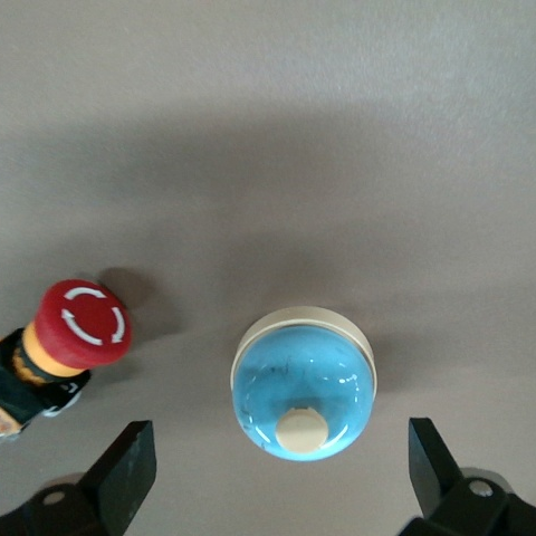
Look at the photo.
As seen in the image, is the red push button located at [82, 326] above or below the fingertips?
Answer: above
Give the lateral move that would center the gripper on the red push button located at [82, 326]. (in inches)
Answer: left by 3.0 in
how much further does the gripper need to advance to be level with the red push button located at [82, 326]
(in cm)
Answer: 0.6 cm
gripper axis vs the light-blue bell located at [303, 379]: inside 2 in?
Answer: yep
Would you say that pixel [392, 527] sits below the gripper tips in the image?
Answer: yep
